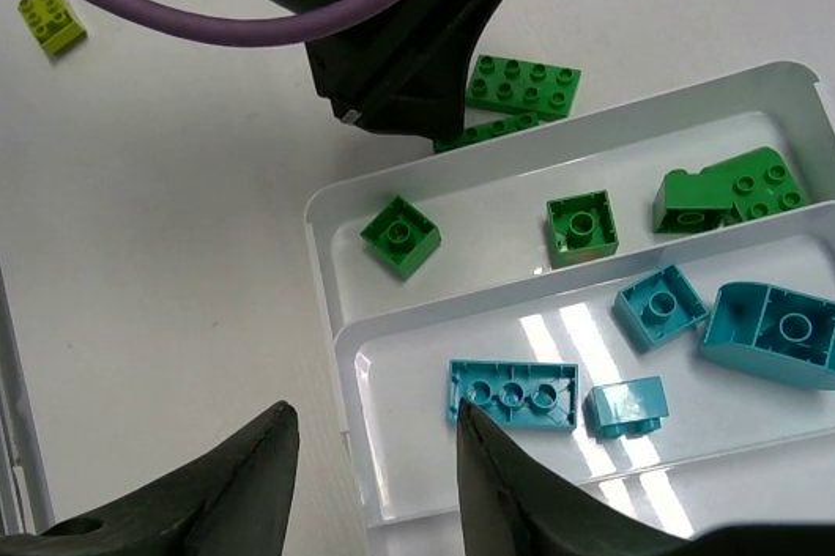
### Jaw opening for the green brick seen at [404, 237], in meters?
0.036 m

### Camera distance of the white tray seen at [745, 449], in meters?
0.299 m

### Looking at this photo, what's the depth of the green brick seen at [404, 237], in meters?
0.354 m

